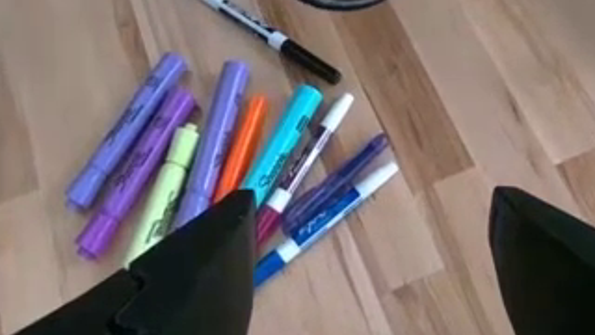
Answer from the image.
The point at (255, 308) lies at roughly 36.9 cm from the camera.
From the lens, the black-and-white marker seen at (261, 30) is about 42.0 cm away.
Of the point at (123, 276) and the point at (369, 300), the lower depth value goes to the point at (123, 276).
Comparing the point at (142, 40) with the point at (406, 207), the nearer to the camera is the point at (406, 207).
